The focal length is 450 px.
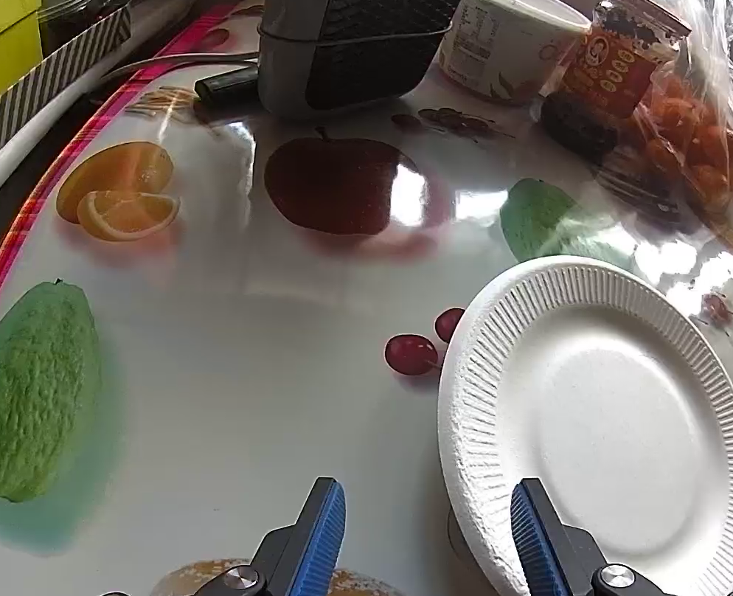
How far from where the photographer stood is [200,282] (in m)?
0.180

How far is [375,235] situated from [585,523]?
15.3 centimetres

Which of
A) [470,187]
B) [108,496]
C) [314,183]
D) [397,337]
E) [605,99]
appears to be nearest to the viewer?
[108,496]

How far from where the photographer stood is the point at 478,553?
11.8 cm

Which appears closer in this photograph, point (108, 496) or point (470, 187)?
point (108, 496)

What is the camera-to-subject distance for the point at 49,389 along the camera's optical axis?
0.462 ft

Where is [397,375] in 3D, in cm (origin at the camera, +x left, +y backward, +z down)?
(-1.1, -16.9, 2.9)

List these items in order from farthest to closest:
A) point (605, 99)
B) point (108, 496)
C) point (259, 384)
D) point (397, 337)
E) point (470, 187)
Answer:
point (605, 99) > point (470, 187) > point (397, 337) > point (259, 384) > point (108, 496)

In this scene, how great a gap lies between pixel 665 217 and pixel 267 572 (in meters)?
0.346

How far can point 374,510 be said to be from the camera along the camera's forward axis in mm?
138

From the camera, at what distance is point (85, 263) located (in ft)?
0.576

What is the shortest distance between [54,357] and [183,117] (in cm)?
16.2

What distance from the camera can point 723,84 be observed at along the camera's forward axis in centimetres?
28.4

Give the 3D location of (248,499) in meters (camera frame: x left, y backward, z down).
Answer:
(0.040, -0.134, 0.063)

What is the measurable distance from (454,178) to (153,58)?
0.242 meters

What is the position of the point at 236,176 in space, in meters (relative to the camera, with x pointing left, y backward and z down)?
(0.067, -0.220, -0.063)

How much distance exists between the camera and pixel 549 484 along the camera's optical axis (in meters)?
0.146

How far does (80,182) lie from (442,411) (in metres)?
0.216

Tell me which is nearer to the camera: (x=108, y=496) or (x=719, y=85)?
(x=108, y=496)

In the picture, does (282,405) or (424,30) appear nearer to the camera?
(282,405)

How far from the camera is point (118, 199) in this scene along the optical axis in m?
0.200

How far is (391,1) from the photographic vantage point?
0.198m

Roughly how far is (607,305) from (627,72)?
0.182 meters
